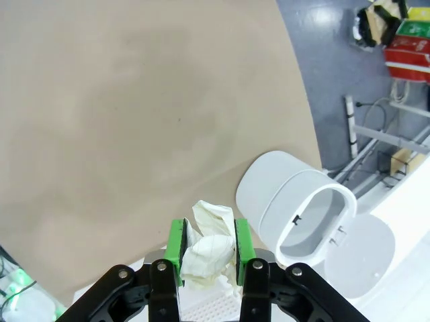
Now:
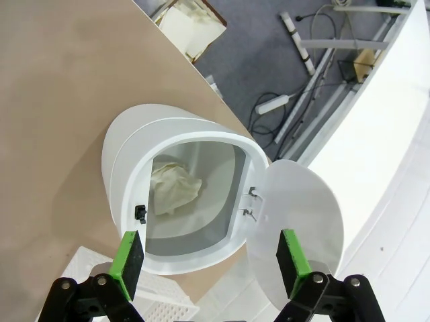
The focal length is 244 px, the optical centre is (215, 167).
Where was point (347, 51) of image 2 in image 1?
[389, 145]
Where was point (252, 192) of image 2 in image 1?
[341, 228]
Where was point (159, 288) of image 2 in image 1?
[230, 285]
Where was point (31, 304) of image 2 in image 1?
[101, 267]
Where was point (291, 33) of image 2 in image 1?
[348, 116]
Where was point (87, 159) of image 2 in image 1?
[232, 172]
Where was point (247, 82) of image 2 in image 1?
hidden
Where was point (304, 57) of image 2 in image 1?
[352, 140]
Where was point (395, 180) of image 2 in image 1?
[396, 270]
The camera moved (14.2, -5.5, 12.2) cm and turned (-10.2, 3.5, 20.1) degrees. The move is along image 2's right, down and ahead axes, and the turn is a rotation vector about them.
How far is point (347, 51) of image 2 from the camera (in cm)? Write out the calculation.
In image 1: (389, 145)
Lens distortion: too large to triangulate
Estimated depth ≈ 171.9 cm
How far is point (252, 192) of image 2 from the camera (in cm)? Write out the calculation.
In image 1: (341, 228)
Lens distortion: too large to triangulate
Estimated depth ≈ 21.7 cm
